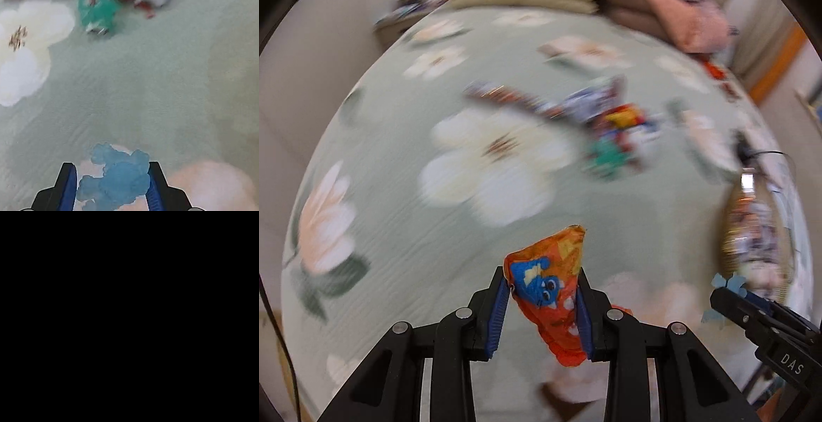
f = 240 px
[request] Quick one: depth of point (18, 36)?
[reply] 29.1 cm
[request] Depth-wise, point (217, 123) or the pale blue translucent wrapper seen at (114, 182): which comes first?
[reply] The pale blue translucent wrapper seen at (114, 182)
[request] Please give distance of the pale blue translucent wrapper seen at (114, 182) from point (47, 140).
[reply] 14.3 cm
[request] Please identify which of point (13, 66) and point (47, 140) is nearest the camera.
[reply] Point (47, 140)
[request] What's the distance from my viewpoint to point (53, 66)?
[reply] 25.3 cm
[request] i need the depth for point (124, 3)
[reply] 25.3 cm
